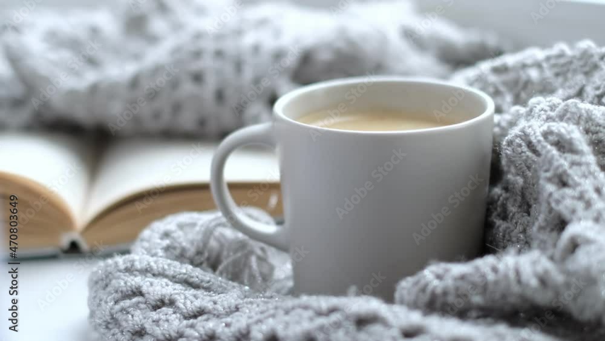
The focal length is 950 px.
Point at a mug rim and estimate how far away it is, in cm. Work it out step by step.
Location: (383, 79)
Endpoints: (274, 103), (494, 106)
Size in the image = √((494 − 274)² + (106 − 103)²) = 220 px
Real size ≈ 8.8 cm
Distance from the camera = focal length × real size / size in the image = 950 × 8.8 / 220 = 38.0 cm
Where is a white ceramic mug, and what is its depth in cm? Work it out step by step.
Location: (371, 183)
Endpoints: (228, 217), (489, 154)
Size in the image = √((489 − 228)² + (217 − 154)²) = 268 px
Real size ≈ 9.9 cm
Distance from the camera = focal length × real size / size in the image = 950 × 9.9 / 268 = 35.1 cm
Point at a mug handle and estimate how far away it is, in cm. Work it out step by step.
Location: (225, 197)
Endpoints: (233, 133), (255, 238)
Size in the image = √((255 − 233)² + (238 − 133)²) = 107 px
Real size ≈ 4.4 cm
Distance from the camera = focal length × real size / size in the image = 950 × 4.4 / 107 = 39.1 cm
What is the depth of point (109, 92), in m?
0.566
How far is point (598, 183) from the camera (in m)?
0.315
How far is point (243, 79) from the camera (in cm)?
54.8
